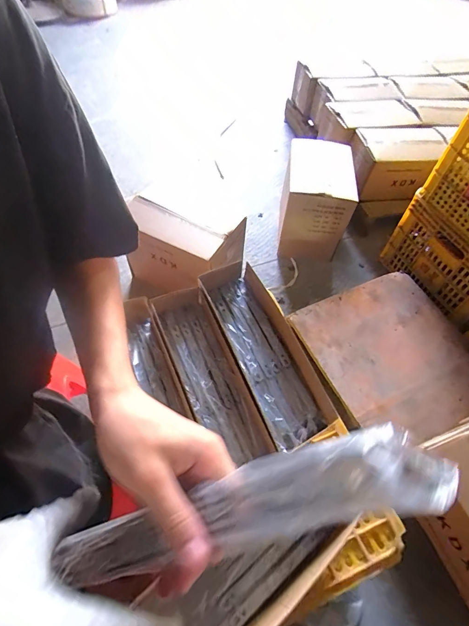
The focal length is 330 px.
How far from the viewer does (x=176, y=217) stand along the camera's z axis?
3.139 feet

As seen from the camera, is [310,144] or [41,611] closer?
[41,611]

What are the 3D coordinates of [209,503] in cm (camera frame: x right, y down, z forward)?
(-1.6, 12.2, 21.5)

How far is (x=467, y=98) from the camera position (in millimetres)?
1310

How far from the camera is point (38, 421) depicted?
0.366 m

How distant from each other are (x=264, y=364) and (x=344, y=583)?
360 millimetres

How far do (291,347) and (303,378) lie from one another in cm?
5.8

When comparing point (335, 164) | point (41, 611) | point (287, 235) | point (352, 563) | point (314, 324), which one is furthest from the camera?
point (287, 235)

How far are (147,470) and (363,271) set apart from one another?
3.938 ft

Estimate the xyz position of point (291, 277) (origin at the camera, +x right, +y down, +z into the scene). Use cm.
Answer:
(20.8, -13.1, 122.2)

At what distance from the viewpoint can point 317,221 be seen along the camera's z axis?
1.139 metres

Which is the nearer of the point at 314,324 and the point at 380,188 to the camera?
the point at 314,324

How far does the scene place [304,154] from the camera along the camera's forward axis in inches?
48.35

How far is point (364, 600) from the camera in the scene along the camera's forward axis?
73.9 centimetres

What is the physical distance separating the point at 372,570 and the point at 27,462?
534 millimetres

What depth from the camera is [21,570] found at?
0.623ft

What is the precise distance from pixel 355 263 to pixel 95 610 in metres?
1.288

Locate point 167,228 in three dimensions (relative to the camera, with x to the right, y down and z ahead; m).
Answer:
(-0.190, -0.240, 0.943)

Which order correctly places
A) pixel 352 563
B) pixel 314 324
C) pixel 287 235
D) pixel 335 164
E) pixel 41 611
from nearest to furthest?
pixel 41 611, pixel 352 563, pixel 314 324, pixel 335 164, pixel 287 235

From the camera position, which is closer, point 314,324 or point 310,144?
point 314,324

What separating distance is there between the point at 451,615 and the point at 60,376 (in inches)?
37.45

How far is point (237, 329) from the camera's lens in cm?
59.6

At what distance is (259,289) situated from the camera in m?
0.614
